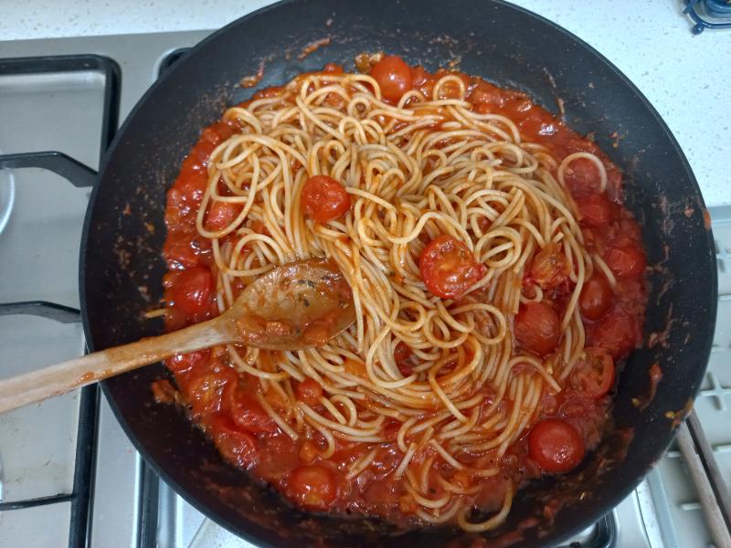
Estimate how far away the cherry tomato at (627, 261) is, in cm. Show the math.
Edges: (605, 261), (645, 261)
True size ~ 2.2 cm
Apparent size = 645 - 605 = 40 px
Focal length ~ 530 px
Distance = focal length * true size / apparent size = 530 * 2.2 / 40 = 29.1 cm
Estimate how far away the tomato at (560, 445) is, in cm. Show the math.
Edges: (528, 445), (585, 446)
True size ~ 2.7 cm
Apparent size = sqrt((585 - 528)**2 + (446 - 445)**2) = 57 px
Distance = focal length * true size / apparent size = 530 * 2.7 / 57 = 25.1 cm
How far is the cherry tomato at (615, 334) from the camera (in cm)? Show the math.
Edges: (592, 325), (635, 347)
True size ~ 2.5 cm
Apparent size = sqrt((635 - 592)**2 + (347 - 325)**2) = 48 px
Distance = focal length * true size / apparent size = 530 * 2.5 / 48 = 27.6 cm
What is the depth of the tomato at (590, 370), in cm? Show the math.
Edges: (592, 347), (592, 399)
True size ~ 2.7 cm
Apparent size = 399 - 347 = 52 px
Distance = focal length * true size / apparent size = 530 * 2.7 / 52 = 27.5 cm
